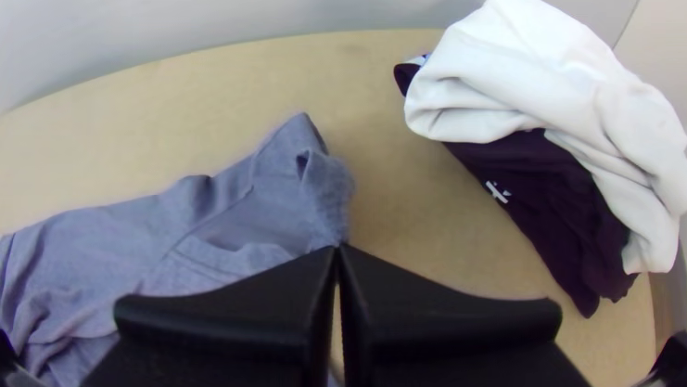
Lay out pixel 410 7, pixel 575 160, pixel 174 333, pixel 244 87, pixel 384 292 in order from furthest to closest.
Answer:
pixel 410 7
pixel 244 87
pixel 575 160
pixel 384 292
pixel 174 333

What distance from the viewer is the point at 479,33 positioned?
8.94 inches

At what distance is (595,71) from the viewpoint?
0.20m

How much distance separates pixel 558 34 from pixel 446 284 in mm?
245

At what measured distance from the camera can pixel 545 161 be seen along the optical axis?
0.21 metres

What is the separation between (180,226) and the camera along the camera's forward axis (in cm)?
25.5

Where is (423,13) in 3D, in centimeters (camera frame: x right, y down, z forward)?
(12.4, -27.4, 42.2)

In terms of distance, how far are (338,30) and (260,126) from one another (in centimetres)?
22.5

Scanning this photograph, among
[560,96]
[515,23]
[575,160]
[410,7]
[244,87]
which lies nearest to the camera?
[560,96]

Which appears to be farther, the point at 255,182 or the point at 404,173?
the point at 404,173

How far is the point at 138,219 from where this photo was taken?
10.34 inches

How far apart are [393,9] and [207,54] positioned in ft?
0.92

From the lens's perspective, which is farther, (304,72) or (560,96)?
(304,72)

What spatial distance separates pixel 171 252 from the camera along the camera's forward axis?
0.25 meters

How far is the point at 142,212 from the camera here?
0.873 feet

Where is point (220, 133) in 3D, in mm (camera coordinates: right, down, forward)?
(-136, -65, 329)

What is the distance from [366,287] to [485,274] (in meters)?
0.23

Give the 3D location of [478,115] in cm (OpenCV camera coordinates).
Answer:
(10.0, -5.6, 21.4)

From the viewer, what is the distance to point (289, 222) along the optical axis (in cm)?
25.2

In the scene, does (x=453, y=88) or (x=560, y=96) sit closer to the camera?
(x=560, y=96)

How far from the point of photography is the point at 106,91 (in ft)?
1.25

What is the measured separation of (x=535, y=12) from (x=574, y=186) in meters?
0.17

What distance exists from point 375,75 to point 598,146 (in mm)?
255
